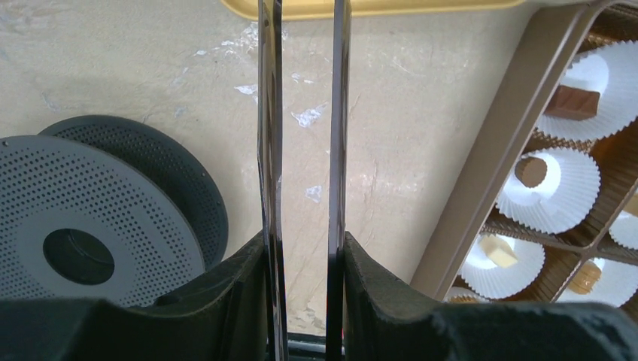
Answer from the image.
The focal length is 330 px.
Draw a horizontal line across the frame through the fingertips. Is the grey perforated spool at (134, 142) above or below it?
above
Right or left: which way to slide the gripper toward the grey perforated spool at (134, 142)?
left
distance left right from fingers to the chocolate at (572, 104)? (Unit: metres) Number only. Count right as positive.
0.191
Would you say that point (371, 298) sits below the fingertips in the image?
yes
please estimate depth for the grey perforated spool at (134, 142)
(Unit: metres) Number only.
0.278
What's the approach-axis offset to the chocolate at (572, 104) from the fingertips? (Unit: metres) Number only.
0.119
